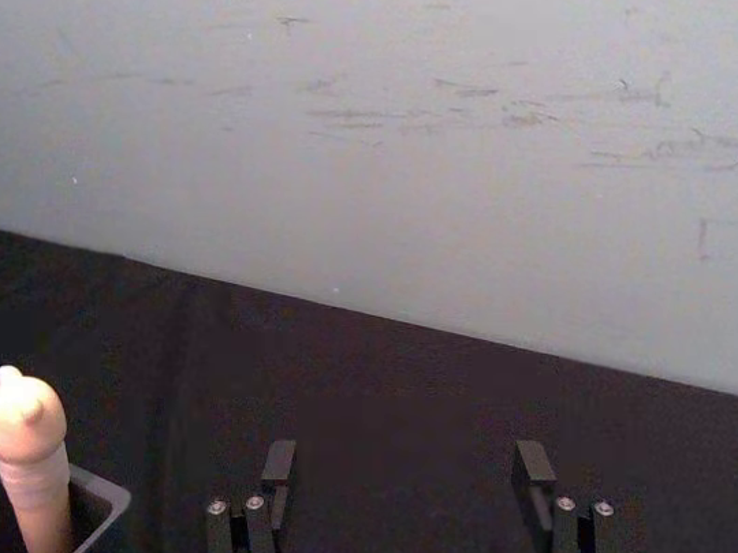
Question: Quick check: how far is the spoon handle @ (26, 451) from the point at (578, 362)?
A: 9.8 centimetres
B: 5.3 centimetres
C: 32.8 centimetres
D: 17.9 centimetres
Answer: C

Question: Quick check: how far is the point at (718, 362) from the point at (648, 7)?
A: 22.1 centimetres
B: 65.0 centimetres
C: 37.9 centimetres
Answer: A

Question: Quick check: how far is the point at (381, 232) from the point at (689, 96)?
A: 10.4 centimetres
B: 21.3 centimetres
Answer: B

Question: Quick check: how far is the point at (641, 210) from the point at (496, 261)?
A: 4.6 centimetres
B: 9.8 centimetres
Answer: B

Question: What depth would a depth sensor at the camera report for the point at (381, 232)?
A: 6.6 centimetres
B: 12.1 centimetres
C: 40.7 centimetres
D: 22.2 centimetres
Answer: C

Question: The spoon handle @ (26, 451) — depth?
A: 14.4 centimetres
B: 7.0 centimetres
Answer: A

